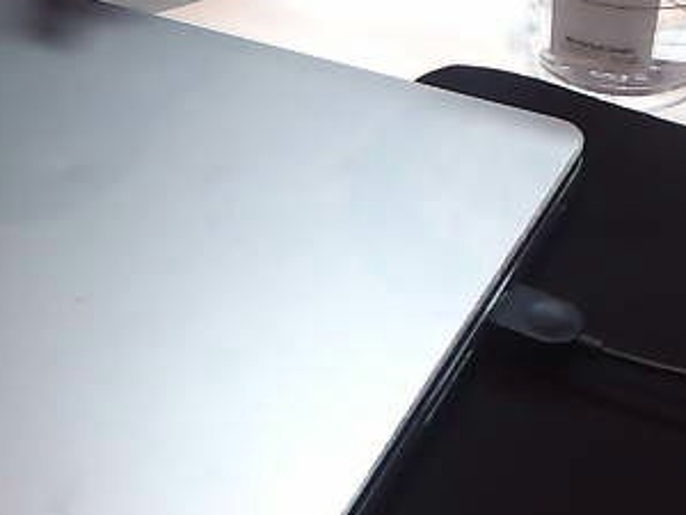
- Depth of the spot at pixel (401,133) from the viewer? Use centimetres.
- 28.4 centimetres
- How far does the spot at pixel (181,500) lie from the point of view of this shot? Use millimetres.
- 199 millimetres
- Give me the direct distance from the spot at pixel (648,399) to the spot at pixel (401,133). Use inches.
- 3.9 inches
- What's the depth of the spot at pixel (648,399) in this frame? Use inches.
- 9.2 inches
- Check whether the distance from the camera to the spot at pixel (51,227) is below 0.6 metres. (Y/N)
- Y
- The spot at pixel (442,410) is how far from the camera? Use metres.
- 0.232 metres
